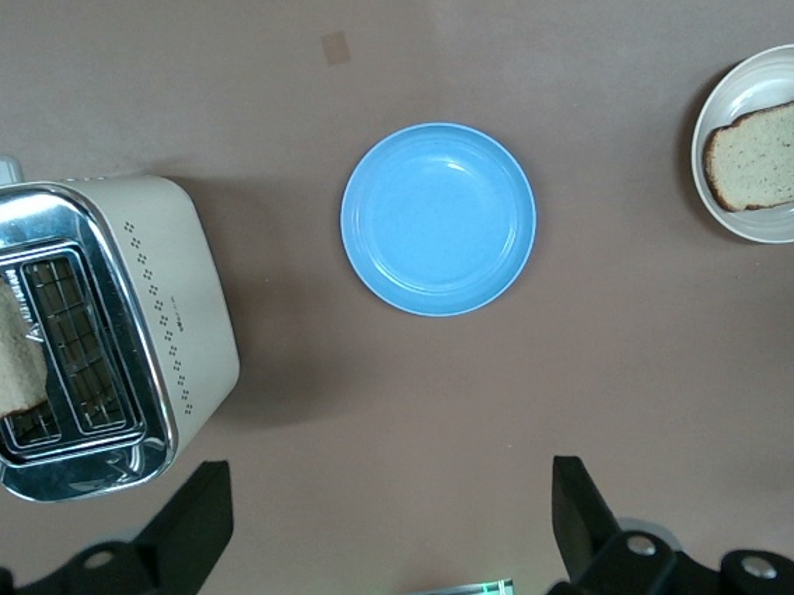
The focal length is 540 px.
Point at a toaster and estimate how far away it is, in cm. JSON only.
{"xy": [104, 259], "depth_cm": 39.4}
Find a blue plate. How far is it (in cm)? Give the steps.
Pixel: (440, 216)
Edges: (340, 219), (535, 219)
Size in the image = 535 − 340 = 195 px
Actual size ≈ 19.9 cm
Distance = focal length × actual size / size in the image = 540 × 19.9 / 195 = 55.1 cm
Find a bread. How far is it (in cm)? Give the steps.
Pixel: (776, 157)
Edges: (761, 109), (787, 202)
Size in the image = √((787 − 761)² + (202 − 109)²) = 97 px
Actual size ≈ 10.1 cm
Distance = focal length × actual size / size in the image = 540 × 10.1 / 97 = 56.2 cm
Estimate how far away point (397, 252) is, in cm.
57.5
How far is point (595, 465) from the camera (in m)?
0.64
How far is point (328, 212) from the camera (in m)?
0.57
